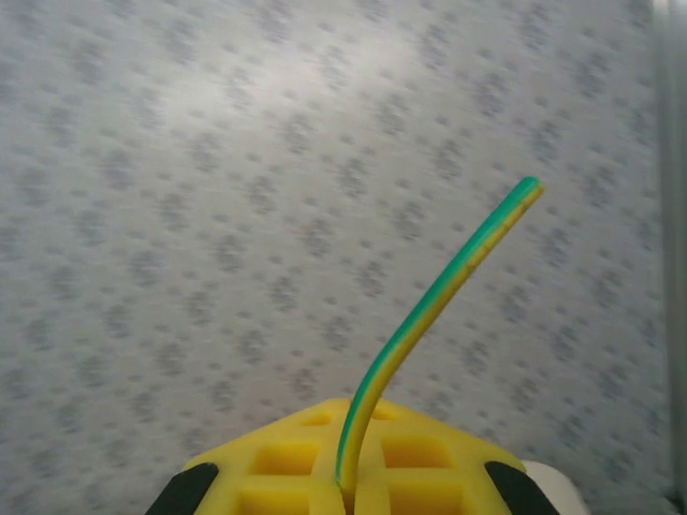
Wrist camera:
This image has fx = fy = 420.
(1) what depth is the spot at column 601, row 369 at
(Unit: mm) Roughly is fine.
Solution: 548
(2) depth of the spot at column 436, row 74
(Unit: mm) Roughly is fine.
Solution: 486
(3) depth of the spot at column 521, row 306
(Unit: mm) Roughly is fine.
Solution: 536
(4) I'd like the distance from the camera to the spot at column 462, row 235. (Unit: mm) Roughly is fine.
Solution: 521
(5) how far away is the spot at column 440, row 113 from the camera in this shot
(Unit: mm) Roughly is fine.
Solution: 494
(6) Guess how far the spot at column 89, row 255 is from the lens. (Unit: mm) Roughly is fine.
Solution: 548
